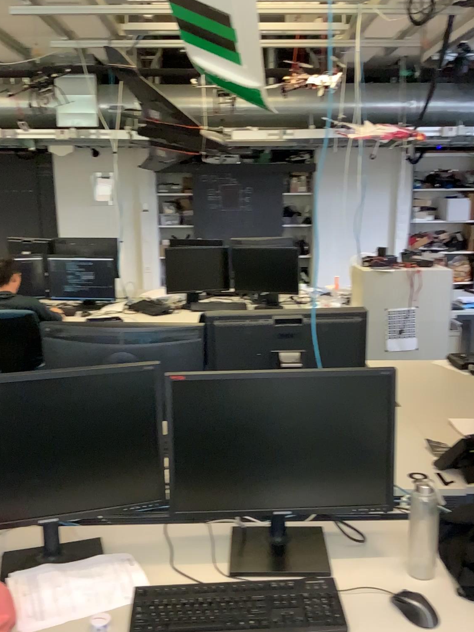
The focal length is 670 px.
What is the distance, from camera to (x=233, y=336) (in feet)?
7.27

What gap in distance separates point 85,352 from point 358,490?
1.08 m

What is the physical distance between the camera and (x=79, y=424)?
1541 mm

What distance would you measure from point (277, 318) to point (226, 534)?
2.52 feet

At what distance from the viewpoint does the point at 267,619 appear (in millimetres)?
1380

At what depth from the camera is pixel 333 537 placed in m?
1.74

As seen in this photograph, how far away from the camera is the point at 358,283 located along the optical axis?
4.62 metres

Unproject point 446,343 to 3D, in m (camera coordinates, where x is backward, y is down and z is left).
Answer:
(-4.57, 0.19, -1.44)

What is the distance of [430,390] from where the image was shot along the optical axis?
2.99 metres

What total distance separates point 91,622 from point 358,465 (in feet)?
2.30

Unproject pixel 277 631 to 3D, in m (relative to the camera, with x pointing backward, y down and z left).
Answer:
(-1.35, 0.65, -0.08)

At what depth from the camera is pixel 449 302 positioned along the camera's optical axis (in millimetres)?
4662

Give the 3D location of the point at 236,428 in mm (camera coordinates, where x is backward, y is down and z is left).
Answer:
(-1594, 269, 1)

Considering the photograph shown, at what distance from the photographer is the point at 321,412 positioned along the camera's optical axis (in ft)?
5.25

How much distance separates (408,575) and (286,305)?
1043 mm

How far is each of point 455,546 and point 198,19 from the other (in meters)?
1.57

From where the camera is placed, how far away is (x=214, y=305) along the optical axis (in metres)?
2.33

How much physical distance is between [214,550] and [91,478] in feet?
1.22

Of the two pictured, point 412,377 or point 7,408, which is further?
point 412,377
